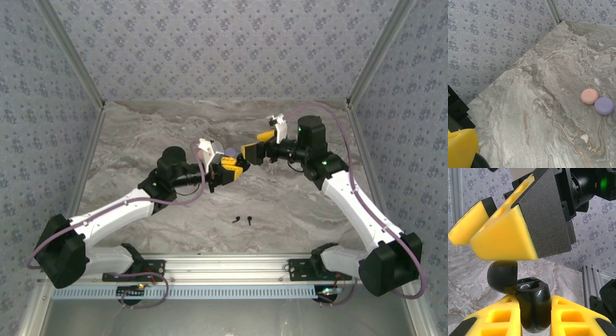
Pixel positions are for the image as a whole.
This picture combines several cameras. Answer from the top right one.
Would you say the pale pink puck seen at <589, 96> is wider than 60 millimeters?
No.
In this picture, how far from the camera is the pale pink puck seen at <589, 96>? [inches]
16.0
